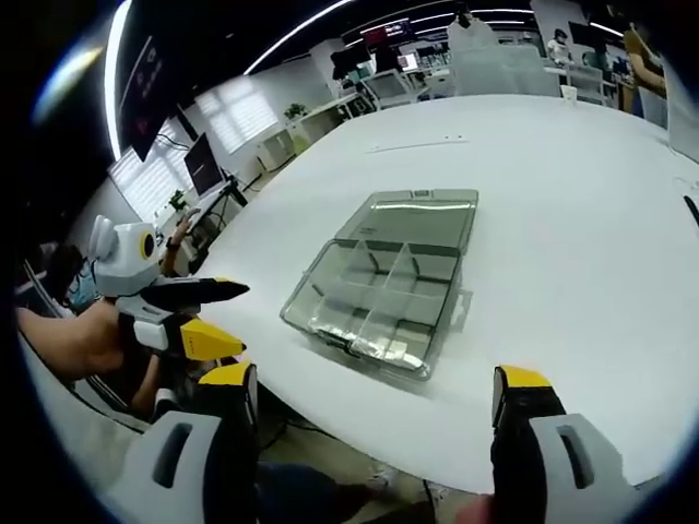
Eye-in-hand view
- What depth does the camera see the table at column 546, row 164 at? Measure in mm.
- 285mm.
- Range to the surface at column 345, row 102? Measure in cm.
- 311.1cm.
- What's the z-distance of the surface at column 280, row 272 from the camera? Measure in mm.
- 372mm.
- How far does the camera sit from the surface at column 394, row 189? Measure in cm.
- 40.1cm.
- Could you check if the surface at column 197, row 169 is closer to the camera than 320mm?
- Nope.
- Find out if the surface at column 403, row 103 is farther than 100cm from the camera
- Yep.
